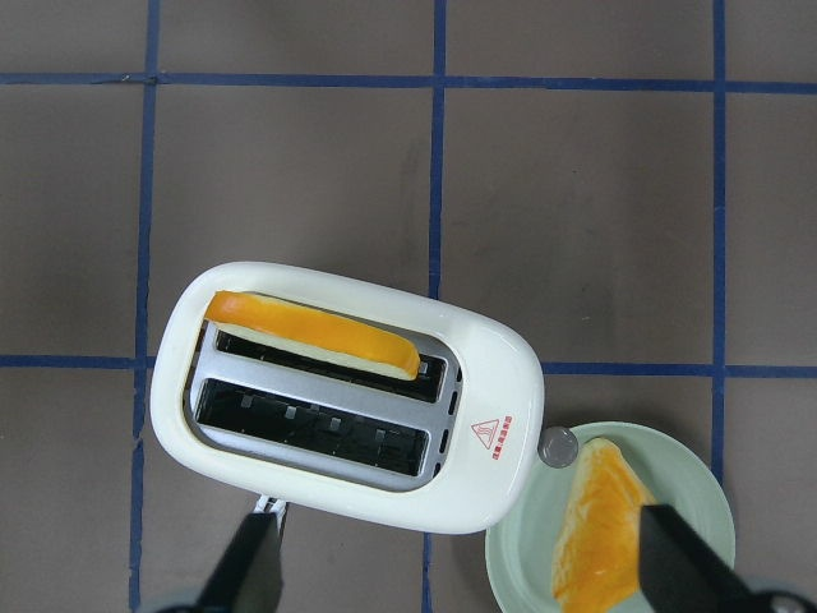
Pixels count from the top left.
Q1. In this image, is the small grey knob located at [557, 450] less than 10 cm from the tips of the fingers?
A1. No

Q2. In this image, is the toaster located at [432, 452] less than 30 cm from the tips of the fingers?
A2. Yes

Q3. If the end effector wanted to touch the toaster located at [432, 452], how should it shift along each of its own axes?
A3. 0.1 cm left; 4.3 cm down; 16.8 cm forward

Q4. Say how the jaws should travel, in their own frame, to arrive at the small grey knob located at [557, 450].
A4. 7.4 cm right; 4.8 cm down; 18.6 cm forward

